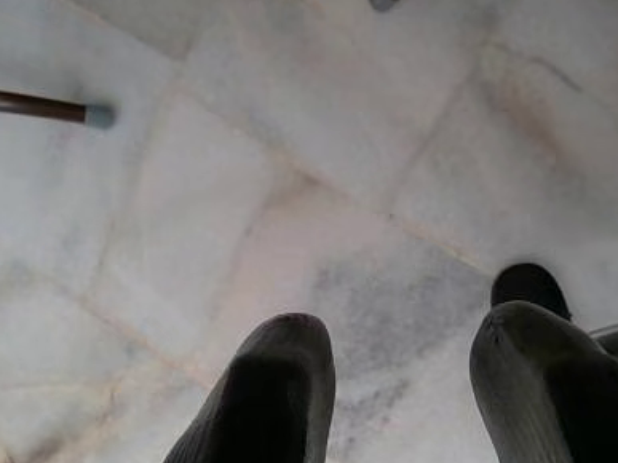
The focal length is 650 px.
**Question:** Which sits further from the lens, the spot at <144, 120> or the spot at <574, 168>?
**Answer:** The spot at <144, 120>.

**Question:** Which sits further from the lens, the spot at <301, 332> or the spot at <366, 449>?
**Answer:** The spot at <366, 449>.

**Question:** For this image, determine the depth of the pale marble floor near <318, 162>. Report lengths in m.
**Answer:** 0.687 m.

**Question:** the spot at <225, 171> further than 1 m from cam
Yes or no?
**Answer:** No.

